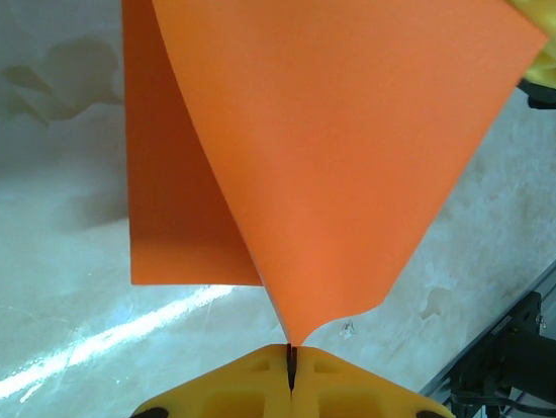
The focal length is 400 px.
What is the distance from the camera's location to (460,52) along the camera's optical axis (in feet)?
0.304

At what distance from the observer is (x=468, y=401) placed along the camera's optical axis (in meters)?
0.380

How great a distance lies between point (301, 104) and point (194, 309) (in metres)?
0.136

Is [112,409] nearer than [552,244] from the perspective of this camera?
Yes

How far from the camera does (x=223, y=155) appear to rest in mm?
88

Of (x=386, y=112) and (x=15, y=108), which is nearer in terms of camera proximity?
(x=386, y=112)

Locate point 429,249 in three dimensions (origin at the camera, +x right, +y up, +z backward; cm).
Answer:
(12.4, -3.3, -32.1)

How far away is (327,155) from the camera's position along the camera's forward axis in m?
0.096

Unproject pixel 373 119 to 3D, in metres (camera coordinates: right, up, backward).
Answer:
(0.023, 0.021, -0.096)

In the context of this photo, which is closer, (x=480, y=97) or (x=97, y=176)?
(x=480, y=97)

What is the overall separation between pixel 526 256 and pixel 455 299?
16.5 centimetres

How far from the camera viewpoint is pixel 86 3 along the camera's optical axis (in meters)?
0.152

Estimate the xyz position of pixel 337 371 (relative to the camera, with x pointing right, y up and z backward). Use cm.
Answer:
(1.1, -3.2, -7.6)

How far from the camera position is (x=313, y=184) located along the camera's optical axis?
9.8 centimetres

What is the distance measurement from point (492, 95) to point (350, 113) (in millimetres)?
40

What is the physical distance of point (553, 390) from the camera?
1.188ft

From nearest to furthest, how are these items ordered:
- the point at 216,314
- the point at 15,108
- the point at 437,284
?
the point at 15,108, the point at 216,314, the point at 437,284

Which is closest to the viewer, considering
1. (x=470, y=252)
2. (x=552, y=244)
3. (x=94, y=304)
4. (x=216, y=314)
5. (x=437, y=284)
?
(x=94, y=304)

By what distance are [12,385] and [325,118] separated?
15.3 centimetres

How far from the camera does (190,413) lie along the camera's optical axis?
6.1 cm

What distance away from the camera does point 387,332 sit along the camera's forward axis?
0.978ft

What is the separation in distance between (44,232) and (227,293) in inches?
3.51

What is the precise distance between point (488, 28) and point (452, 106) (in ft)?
0.061
